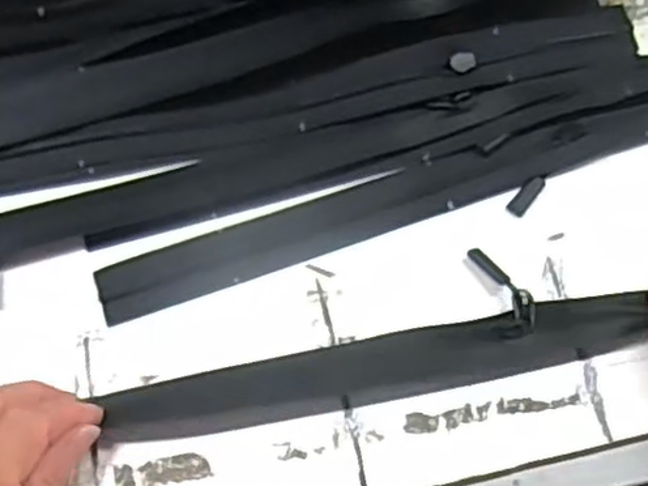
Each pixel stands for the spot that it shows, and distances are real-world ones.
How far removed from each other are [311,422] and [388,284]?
7.8 centimetres

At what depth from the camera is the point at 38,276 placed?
0.41 m

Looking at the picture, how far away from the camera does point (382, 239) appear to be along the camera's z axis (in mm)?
424

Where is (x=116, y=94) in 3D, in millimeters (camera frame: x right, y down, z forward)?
(-109, -78, 441)

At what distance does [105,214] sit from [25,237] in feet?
0.13

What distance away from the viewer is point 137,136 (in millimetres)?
436

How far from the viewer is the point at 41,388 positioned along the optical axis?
0.36 m

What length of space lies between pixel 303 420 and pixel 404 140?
0.15 metres

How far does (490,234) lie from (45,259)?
0.22 meters

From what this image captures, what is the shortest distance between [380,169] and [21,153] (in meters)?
0.18

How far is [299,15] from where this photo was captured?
45.4cm

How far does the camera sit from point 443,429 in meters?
0.39

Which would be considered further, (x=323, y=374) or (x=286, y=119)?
(x=286, y=119)

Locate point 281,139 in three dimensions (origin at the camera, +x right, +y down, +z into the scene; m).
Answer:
(-0.022, -0.054, 0.440)

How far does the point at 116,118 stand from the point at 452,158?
176 mm

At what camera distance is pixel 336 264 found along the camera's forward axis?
41.7cm

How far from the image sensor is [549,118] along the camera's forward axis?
17.48 inches

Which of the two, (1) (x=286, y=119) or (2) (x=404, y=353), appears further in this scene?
(1) (x=286, y=119)

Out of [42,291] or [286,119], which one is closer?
[42,291]

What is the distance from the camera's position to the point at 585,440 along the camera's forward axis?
386 millimetres

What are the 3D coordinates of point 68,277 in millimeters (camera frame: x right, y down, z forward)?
(-123, 17, 406)
